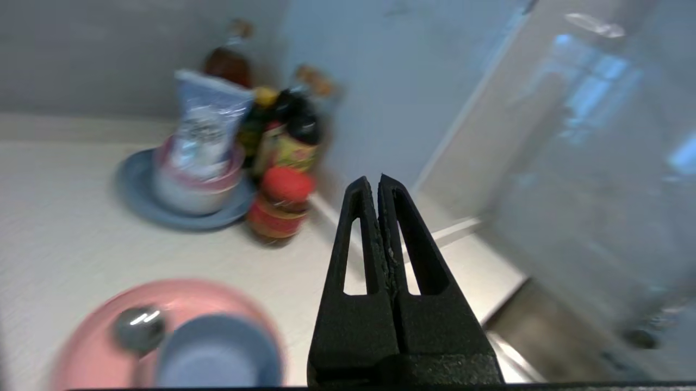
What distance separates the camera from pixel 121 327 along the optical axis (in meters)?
0.348

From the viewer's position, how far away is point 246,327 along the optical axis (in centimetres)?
38.4

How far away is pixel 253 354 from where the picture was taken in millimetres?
382

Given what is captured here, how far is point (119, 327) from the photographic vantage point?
1.145 feet
